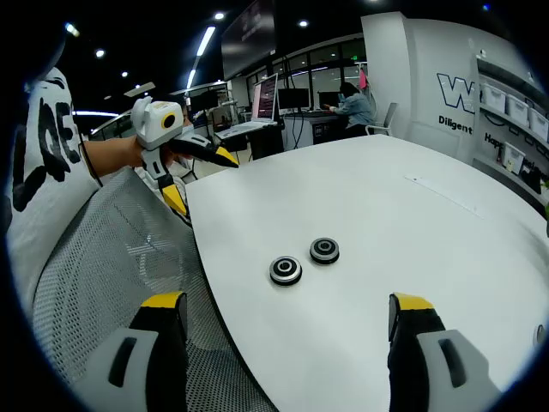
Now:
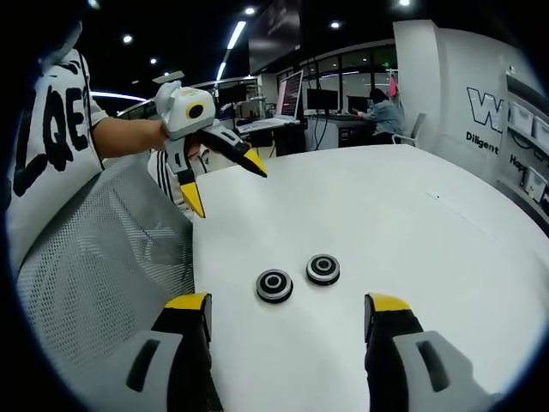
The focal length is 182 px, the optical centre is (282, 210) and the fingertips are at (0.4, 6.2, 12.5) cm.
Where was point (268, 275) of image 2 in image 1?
[279, 262]
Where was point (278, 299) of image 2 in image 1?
[291, 281]
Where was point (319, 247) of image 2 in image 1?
[317, 232]
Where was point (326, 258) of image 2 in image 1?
[326, 241]
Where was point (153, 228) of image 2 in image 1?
[157, 240]
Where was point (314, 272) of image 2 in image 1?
[317, 253]
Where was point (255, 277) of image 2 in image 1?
[265, 266]
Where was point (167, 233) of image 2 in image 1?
[171, 243]
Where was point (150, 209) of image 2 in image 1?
[152, 221]
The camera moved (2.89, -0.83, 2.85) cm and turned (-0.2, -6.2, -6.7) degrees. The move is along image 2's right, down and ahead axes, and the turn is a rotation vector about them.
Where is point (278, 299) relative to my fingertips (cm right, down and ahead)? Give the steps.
In image 1: (291, 281)
Lens distortion: small
With the camera's turn undone = (291, 281) rotated by (0.2, 6.2, 6.7) degrees = (302, 283)
Parallax in x = 302 - 278 = 24 px
Pixels from centre = 302 - 282 = 20 px
Depth = (focal length × move right - pixels from centre × move ahead) / parallax = (182 × 2.89 - 20 × 2.85) / 24 = (525.98 - 57) / 24 = 468.98 / 24 = 19.5 cm
Right of the camera ≈ -0.5 cm
Down from the camera ≈ 10.4 cm
From the fingertips = (right, down, depth) - fingertips = (-0.5, 10.4, 19.5) - (0.4, 6.2, 12.5) = (-0.9, 4.2, 7.0) cm
Between the fingers? no
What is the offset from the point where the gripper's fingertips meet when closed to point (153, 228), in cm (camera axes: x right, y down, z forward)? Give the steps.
In image 1: (157, 240)
Lens distortion: too large to triangulate
Depth by eye ≈ 23.2 cm
Right of the camera ≈ -20.4 cm
Down from the camera ≈ 2.8 cm
From the fingertips = (right, down, depth) - fingertips = (-20.4, 2.8, 23.2) - (0.4, 6.2, 12.5) = (-20.8, -3.4, 10.7) cm
Between the fingers? no
